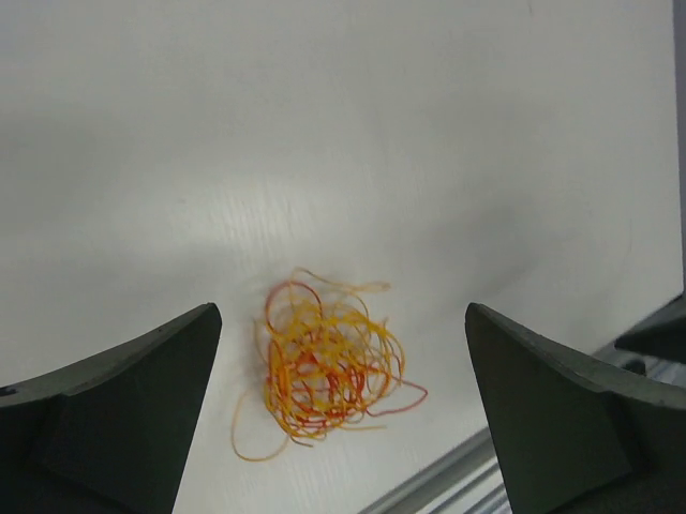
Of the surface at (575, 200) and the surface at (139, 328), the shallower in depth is the surface at (139, 328).
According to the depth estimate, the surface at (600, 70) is 48.9 centimetres from the camera.
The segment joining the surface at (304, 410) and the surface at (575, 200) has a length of 39.2 centimetres.
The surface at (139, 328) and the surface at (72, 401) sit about 22.5 centimetres from each other.
